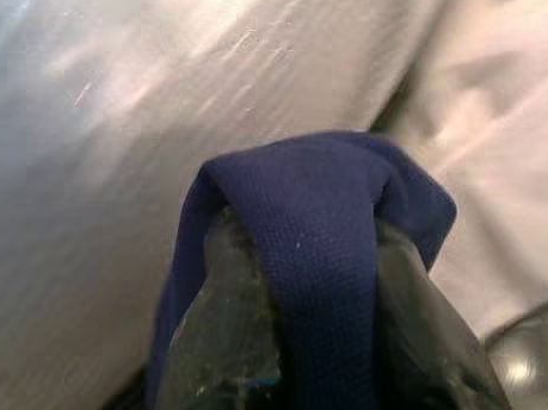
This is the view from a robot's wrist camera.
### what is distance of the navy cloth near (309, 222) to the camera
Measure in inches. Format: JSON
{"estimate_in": 2.7}

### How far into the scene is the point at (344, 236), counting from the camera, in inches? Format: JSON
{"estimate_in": 2.6}

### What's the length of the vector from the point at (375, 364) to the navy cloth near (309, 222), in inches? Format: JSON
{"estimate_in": 0.8}

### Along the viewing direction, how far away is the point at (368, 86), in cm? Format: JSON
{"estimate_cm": 26.6}

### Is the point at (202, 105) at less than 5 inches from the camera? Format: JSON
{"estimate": false}

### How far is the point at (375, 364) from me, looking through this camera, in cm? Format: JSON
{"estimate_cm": 6.2}

